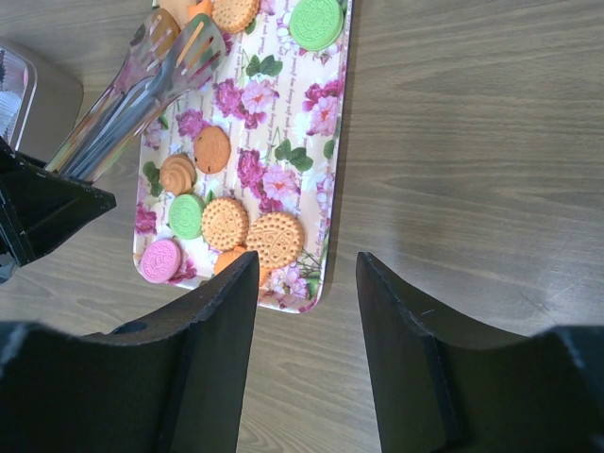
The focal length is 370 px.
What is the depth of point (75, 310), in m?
0.45
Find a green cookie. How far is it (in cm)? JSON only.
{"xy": [317, 19], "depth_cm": 29.2}
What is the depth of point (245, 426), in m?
0.34
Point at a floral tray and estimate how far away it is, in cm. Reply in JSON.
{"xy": [274, 94], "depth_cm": 31.8}
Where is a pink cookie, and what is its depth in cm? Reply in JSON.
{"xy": [160, 263], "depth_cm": 35.9}
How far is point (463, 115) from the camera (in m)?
0.26
